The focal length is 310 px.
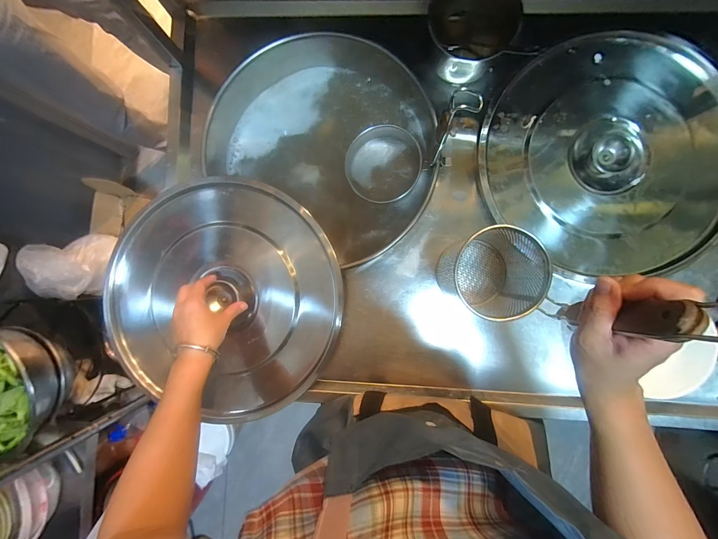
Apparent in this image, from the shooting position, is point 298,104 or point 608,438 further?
point 298,104

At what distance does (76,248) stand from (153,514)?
1.11 m

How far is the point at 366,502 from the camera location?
0.20 m

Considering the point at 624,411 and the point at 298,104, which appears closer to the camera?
the point at 624,411

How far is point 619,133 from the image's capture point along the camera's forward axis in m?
0.47

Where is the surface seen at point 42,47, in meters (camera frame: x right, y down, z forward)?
(-0.695, -0.488, 0.677)

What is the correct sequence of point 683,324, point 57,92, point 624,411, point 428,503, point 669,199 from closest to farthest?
point 683,324, point 428,503, point 624,411, point 669,199, point 57,92

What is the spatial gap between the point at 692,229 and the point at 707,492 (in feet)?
3.51

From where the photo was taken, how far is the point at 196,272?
0.52m

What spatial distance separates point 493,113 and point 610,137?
0.575ft

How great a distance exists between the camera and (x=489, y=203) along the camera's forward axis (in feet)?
1.64

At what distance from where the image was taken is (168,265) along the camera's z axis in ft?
1.74

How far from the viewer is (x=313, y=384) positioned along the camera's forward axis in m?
0.52

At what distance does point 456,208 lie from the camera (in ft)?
1.69

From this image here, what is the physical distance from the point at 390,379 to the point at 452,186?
34.2 cm

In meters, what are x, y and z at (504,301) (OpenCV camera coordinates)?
(0.235, 0.052, 0.496)

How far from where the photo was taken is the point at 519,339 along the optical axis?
506 mm

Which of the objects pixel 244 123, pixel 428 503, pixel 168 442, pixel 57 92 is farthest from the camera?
pixel 57 92

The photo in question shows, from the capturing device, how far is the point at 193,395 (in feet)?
1.27

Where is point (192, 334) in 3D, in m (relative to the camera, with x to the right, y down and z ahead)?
(-0.228, 0.090, 0.423)

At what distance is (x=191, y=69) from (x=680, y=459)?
68.47 inches

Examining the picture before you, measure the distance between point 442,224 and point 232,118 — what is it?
44.0 cm
